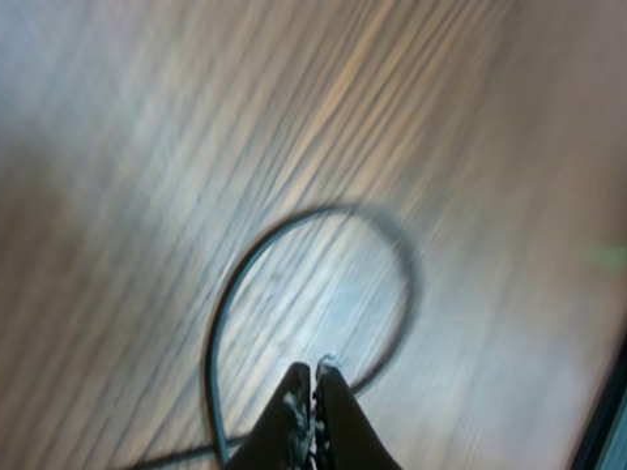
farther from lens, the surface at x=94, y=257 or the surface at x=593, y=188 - the surface at x=593, y=188
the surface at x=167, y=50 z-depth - 0.151 m
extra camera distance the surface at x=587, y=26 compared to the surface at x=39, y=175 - 0.139 m
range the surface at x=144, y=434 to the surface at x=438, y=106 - 0.203 m
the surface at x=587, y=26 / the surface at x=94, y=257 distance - 0.323 m
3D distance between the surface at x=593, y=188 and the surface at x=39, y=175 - 0.348 m
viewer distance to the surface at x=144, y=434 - 0.168 m
